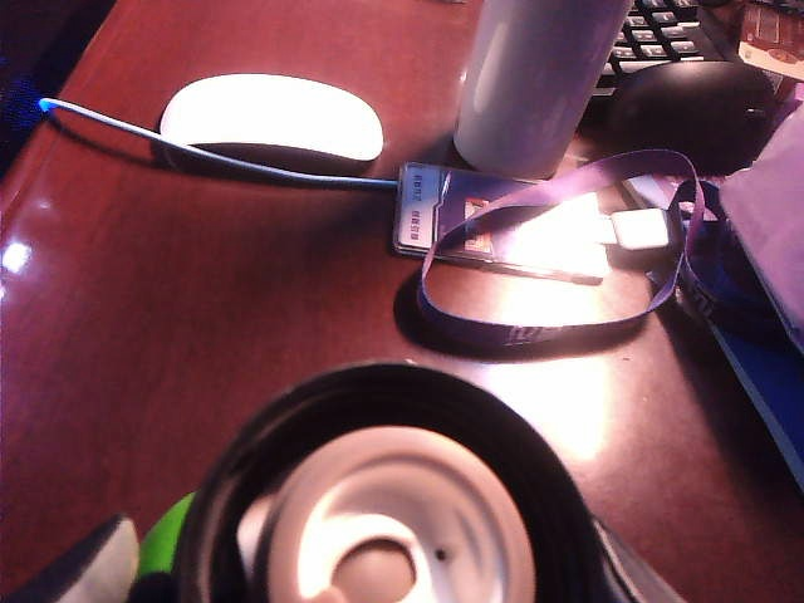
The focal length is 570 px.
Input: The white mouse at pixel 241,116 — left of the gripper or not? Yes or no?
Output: Yes
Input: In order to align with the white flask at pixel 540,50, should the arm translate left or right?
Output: That's right.
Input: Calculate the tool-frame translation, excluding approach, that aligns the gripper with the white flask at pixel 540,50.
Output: Go 6.4 cm right and 4.2 cm up.
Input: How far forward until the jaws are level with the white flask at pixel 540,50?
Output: 21.9 cm forward.
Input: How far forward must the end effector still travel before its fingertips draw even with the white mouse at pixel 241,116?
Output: Something like 23.5 cm.
